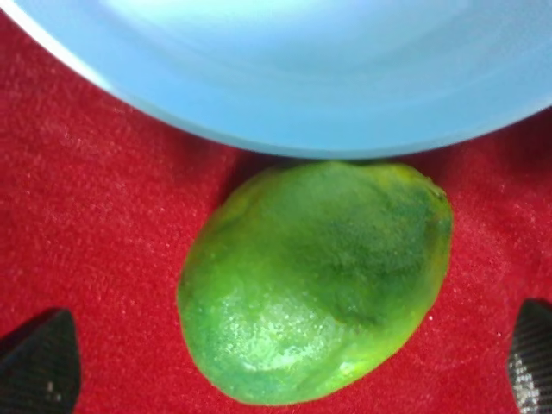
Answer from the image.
Prompt: What's the front-to-back distance from the surface at [312, 305] to the surface at [163, 20], relative to the camera (centimetres)? Don't use digits.
Response: Two centimetres

Prompt: What is the depth value of the surface at [290, 140] (centimetres)? Don't use digits.
Response: Fourteen centimetres

Prompt: Depth-wise, which is further back, the surface at [520, 227] or the surface at [447, 66]?
Response: The surface at [520, 227]

Prompt: Tell me how far it is between the surface at [312, 305] and the surface at [132, 311]. I need it in centimetres. Don't use digits.
Response: Ten centimetres

Prompt: What is the distance between the surface at [447, 66] and the surface at [290, 140], measured point to point (centimetres)? Don't use digits.
Response: Five centimetres

Prompt: Could you work out the distance between the surface at [520, 227] and the surface at [163, 20] (centimetres)? Don't use digits.
Response: Thirteen centimetres

Prompt: How far is the surface at [51, 218] from me, looking through this camera (centimetres)? Don't use digits.
Response: Nineteen centimetres

